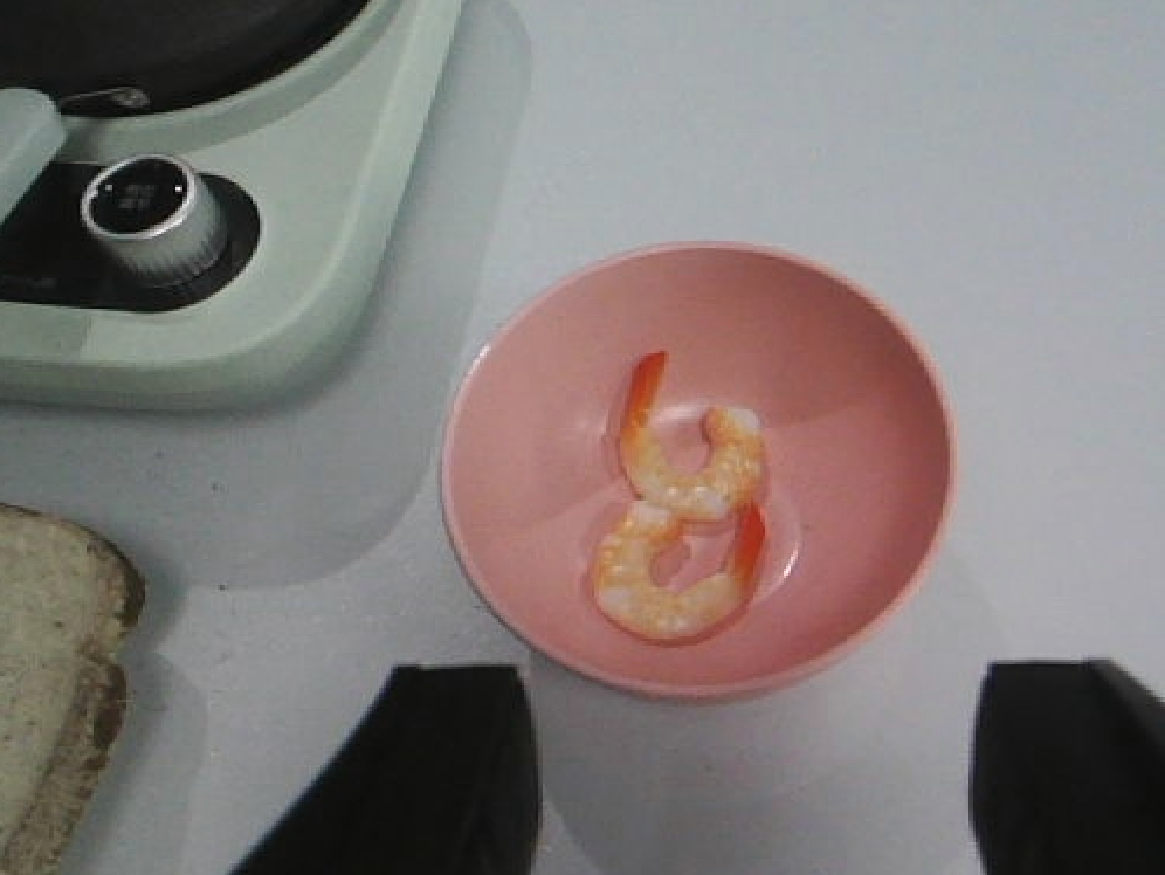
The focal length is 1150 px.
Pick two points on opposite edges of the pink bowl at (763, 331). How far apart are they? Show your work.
Physical size ≈ 13.3 cm
Edges: (443, 470), (953, 470)
Size in pixels = 953 − 443 = 510 px
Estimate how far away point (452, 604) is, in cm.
34.7
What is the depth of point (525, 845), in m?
0.107
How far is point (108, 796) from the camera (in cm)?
32.0
